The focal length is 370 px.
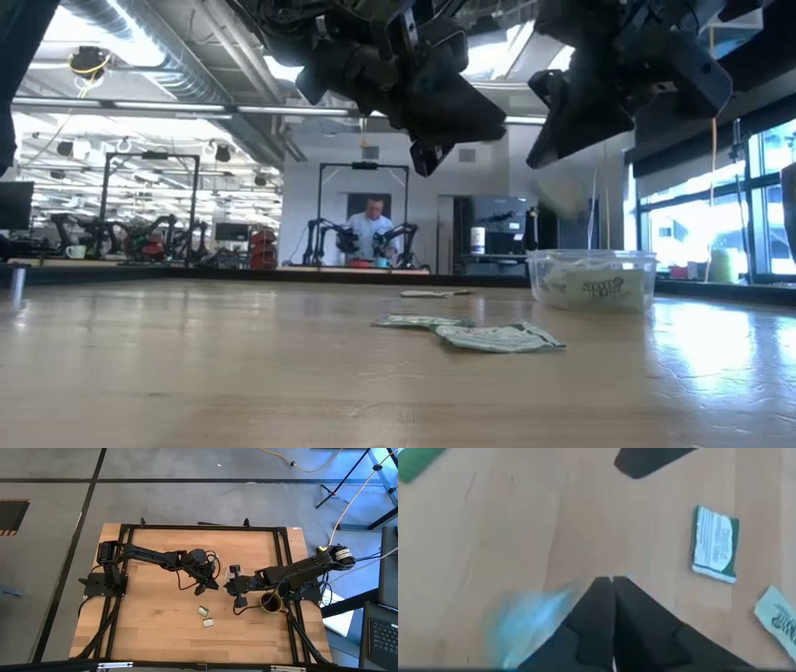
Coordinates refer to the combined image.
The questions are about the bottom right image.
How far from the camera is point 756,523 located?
1.011ft

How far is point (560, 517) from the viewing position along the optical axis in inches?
9.57

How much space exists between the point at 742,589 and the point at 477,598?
0.20 metres

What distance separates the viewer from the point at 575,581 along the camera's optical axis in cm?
23.8

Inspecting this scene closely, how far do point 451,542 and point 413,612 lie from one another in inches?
1.77

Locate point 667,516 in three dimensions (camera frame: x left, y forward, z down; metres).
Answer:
(-0.052, 0.276, -0.033)

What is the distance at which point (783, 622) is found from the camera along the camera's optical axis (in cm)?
29.4

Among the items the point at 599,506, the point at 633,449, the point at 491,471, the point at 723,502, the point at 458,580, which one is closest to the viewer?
the point at 633,449

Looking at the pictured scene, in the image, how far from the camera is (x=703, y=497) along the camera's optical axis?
294 millimetres

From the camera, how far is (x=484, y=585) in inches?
8.47

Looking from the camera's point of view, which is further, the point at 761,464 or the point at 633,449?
the point at 761,464

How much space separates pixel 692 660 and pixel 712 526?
24.0 centimetres

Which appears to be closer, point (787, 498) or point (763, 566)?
point (763, 566)

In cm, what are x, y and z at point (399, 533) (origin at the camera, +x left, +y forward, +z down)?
(11.4, 20.3, -1.5)

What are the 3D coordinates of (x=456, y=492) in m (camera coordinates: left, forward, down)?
(0.087, 0.220, -0.042)

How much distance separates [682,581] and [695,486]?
0.08 meters

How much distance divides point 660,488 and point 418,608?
0.19 meters

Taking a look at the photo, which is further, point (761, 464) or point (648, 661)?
point (761, 464)

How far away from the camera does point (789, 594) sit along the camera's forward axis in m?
0.30

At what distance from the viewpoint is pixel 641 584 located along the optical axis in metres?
0.26

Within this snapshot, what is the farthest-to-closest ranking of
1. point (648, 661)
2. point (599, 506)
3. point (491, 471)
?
point (599, 506) → point (491, 471) → point (648, 661)

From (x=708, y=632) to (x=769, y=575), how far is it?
77 millimetres

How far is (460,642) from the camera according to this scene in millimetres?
204
